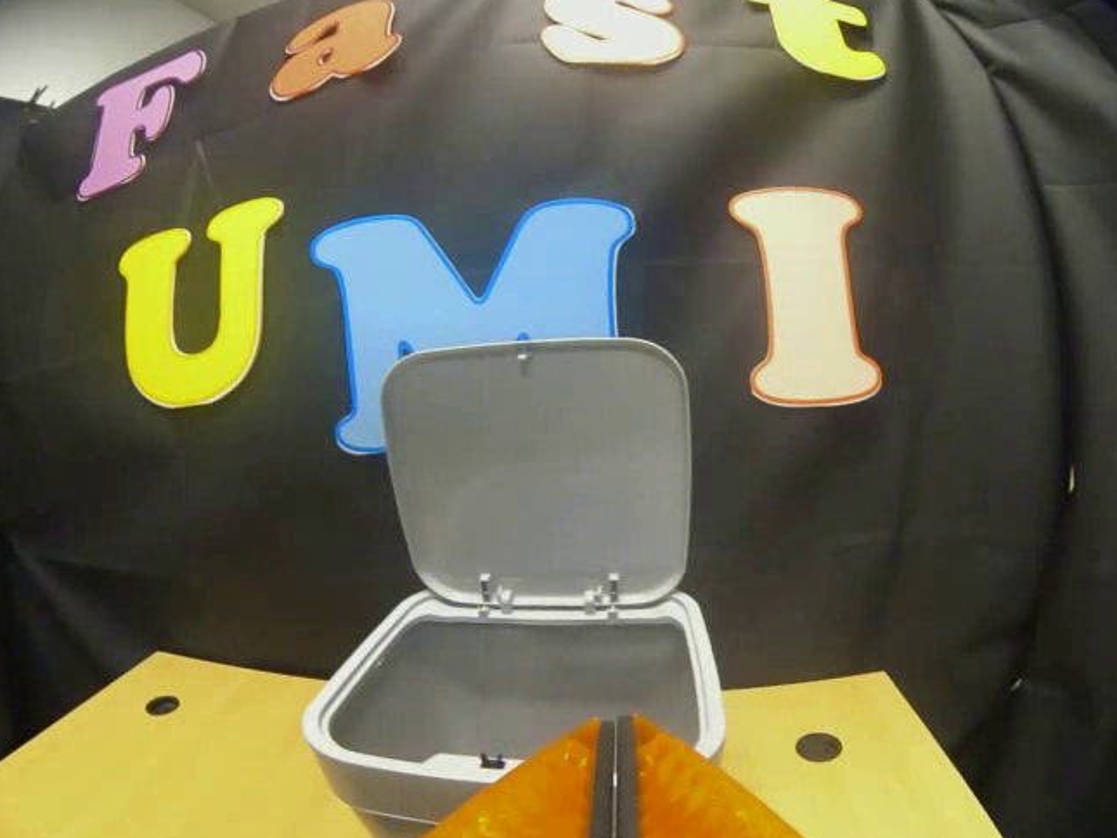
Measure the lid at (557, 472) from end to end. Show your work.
True span ~ 19.7 cm
Edge pixels: (391, 476), (689, 469)
Apparent span = sqrt((689 - 391)**2 + (476 - 469)**2) = 298 px
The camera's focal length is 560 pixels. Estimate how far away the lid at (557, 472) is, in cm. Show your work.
Distance = focal length * true span / apparent span = 560 * 19.7 / 298 = 37.0 cm
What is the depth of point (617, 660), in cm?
37.4
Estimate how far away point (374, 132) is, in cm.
49.4
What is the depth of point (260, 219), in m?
0.507
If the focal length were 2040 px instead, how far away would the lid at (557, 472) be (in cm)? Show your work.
Distance = focal length * true span / apparent span = 2040 * 19.7 / 298 = 134.9 cm
